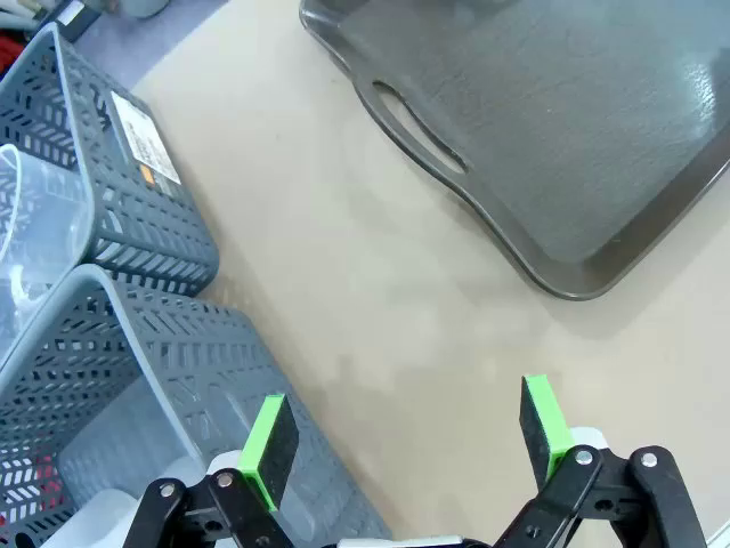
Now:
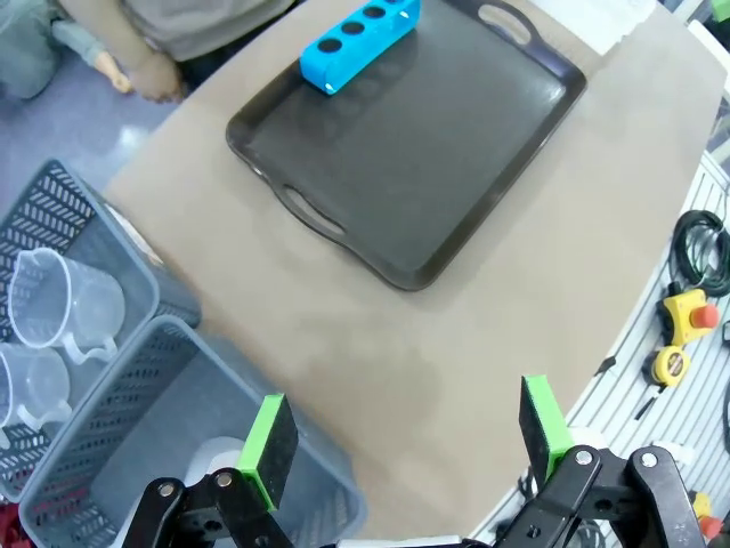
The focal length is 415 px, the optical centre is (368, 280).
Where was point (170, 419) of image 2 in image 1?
[151, 408]
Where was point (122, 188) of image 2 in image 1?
[159, 81]
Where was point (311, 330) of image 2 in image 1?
[380, 328]
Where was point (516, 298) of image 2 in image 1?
[713, 343]
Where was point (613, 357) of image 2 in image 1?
out of view
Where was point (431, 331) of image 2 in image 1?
[578, 373]
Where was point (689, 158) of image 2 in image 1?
out of view
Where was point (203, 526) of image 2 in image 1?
on the gripper
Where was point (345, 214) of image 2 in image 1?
[471, 143]
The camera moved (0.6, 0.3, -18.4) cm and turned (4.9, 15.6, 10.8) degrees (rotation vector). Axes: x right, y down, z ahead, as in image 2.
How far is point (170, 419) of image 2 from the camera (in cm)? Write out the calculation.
Match in image 1: (151, 408)
Lens distortion: too large to triangulate
Depth ≈ 39.9 cm
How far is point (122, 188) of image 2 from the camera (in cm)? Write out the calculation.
Match in image 1: (159, 81)
Lens distortion: too large to triangulate
Depth ≈ 44.8 cm
